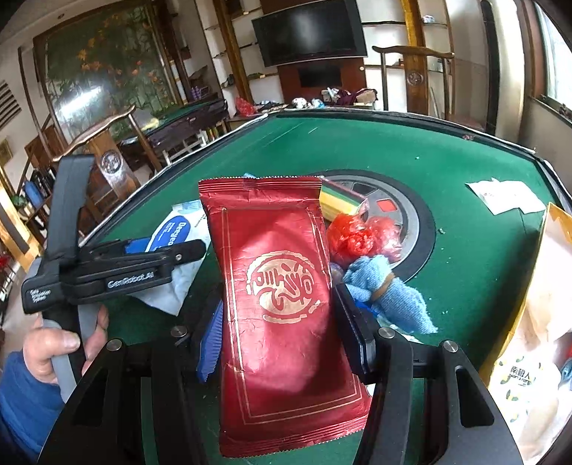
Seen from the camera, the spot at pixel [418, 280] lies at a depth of 18.2 centimetres.
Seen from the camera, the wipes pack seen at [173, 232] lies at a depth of 21.7 centimetres.
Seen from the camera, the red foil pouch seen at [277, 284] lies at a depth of 11.0 centimetres.
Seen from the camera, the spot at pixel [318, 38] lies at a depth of 168.4 centimetres.
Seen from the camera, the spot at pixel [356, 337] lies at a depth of 7.8 centimetres.
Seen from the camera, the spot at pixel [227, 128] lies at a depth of 251.1 centimetres.
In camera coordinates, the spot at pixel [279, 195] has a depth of 13.7 centimetres.
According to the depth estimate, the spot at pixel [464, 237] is 20.2 centimetres from the camera.
